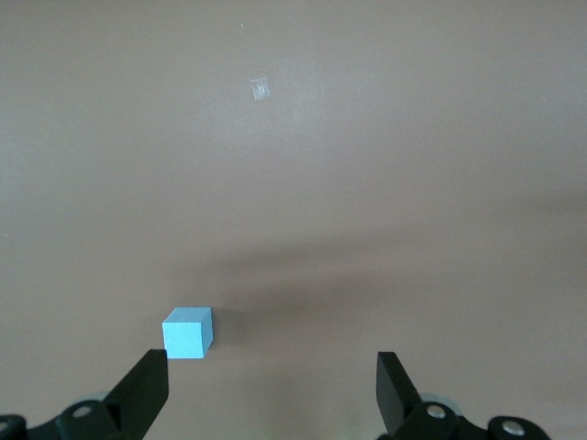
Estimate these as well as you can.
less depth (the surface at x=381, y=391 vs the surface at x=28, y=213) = the surface at x=381, y=391
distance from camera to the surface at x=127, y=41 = 517 mm
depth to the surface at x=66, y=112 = 537 mm
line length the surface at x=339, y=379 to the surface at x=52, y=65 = 683 mm
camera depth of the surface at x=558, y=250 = 583 mm
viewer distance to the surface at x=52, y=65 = 523 mm
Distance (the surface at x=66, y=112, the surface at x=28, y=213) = 176 mm
